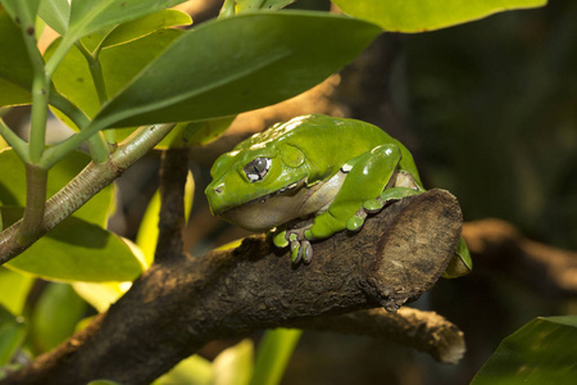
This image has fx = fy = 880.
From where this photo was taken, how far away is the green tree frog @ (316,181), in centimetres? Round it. 32 cm
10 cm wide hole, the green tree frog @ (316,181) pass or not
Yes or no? Yes
